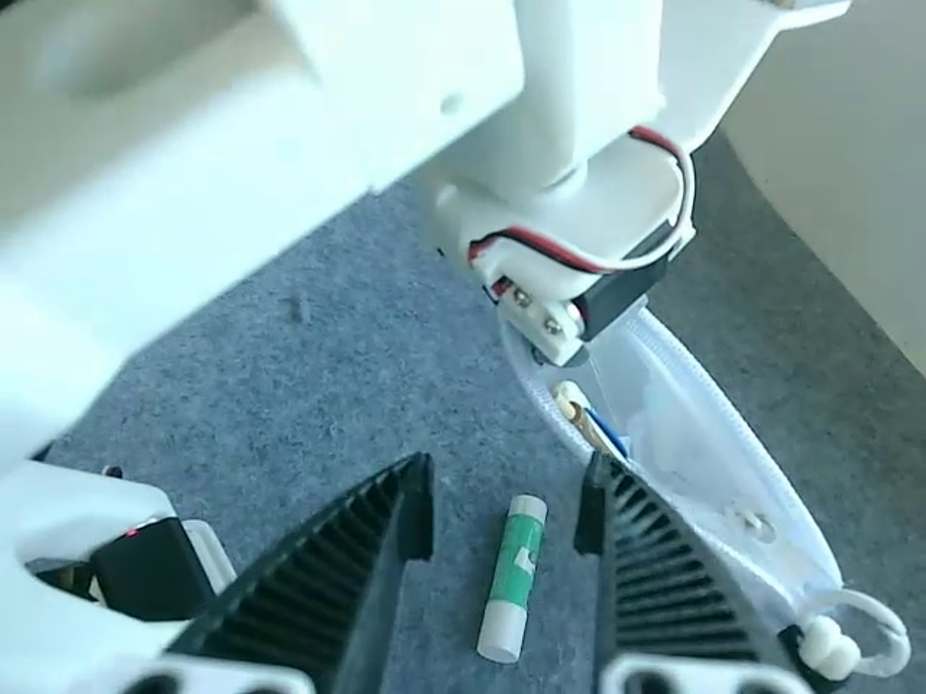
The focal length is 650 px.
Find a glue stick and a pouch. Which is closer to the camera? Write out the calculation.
Glue stick: at (510, 576), depth ≈ 31.8 cm
Pouch: at (693, 447), depth ≈ 18.5 cm
Comparison: 18.5 < 31.8
Answer: pouch
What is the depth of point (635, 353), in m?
0.19
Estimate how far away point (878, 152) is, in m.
0.53
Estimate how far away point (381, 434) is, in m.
0.38
